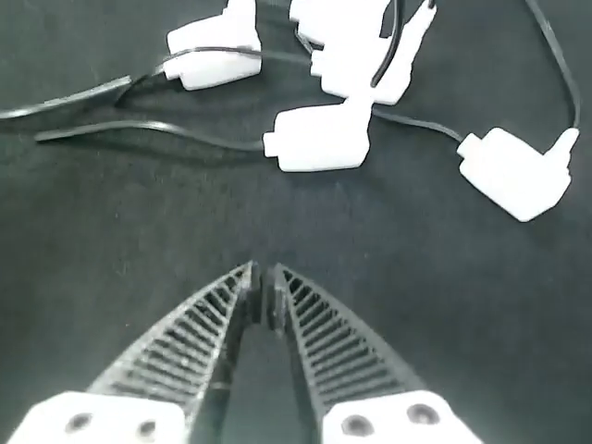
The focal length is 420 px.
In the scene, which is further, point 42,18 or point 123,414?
point 42,18

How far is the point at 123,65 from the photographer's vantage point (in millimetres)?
252

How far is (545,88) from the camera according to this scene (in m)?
0.266

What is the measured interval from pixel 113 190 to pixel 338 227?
0.406ft

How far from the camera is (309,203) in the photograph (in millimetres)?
233

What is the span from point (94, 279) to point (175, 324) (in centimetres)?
13.5

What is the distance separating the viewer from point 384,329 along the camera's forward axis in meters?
0.215

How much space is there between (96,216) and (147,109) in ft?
0.224

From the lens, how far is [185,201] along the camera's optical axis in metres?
0.229

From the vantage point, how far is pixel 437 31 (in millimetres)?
274

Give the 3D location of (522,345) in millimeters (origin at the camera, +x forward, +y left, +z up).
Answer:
(217, -119, -67)

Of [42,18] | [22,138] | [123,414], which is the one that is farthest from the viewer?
[42,18]

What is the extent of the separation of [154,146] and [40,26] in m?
0.109

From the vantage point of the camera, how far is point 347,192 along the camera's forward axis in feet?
0.777

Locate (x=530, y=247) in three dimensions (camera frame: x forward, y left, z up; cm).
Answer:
(23.4, -13.3, -1.8)

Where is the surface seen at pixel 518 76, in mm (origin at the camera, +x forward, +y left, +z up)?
(267, -144, 88)

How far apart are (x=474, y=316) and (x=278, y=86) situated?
0.170 meters

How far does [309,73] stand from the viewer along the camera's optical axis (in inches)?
10.18

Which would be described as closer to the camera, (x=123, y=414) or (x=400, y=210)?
(x=123, y=414)

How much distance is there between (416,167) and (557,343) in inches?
4.62

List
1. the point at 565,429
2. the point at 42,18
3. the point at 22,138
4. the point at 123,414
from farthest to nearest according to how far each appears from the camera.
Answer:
the point at 42,18, the point at 22,138, the point at 565,429, the point at 123,414

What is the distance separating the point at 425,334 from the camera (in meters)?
0.216

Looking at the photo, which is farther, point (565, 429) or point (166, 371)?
point (565, 429)
